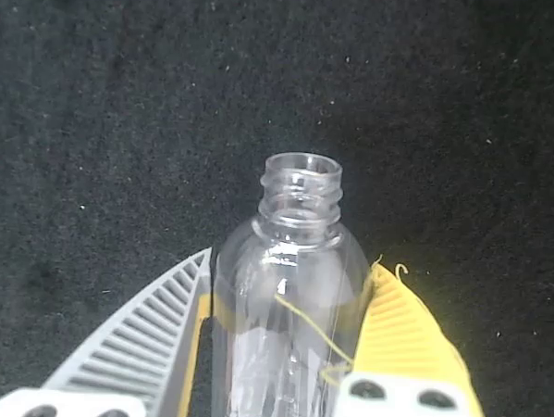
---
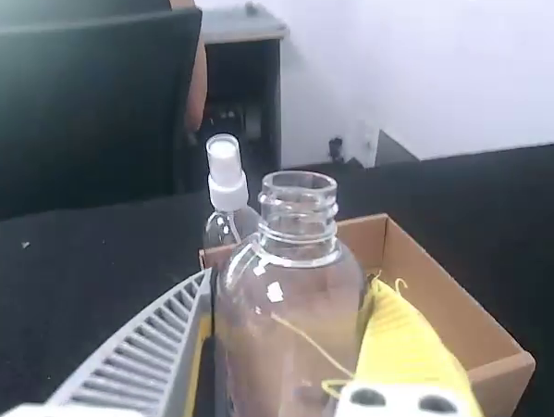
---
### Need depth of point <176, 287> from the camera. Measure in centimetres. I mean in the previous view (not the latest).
Its depth is about 10.9 centimeters.

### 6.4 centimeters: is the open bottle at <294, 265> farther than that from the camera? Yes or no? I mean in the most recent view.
Yes

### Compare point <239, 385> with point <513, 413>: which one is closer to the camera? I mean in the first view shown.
Looks like point <239, 385>.

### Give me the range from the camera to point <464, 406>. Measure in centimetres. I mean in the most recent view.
It's 7.4 centimeters away.

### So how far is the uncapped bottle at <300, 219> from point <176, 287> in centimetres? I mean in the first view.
It comes to 3.7 centimeters.

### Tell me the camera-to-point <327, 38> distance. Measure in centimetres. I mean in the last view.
150.9 centimeters or so.

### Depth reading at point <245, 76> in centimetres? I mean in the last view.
Close to 157.3 centimeters.

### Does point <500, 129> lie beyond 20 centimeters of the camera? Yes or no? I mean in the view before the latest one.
No

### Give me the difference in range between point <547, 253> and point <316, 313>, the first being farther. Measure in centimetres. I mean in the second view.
30.7 centimeters more distance.

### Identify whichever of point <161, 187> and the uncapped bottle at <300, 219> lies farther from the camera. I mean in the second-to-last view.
Point <161, 187> is further away.

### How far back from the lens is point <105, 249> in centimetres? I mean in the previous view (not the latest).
Somewhere near 13.6 centimeters.

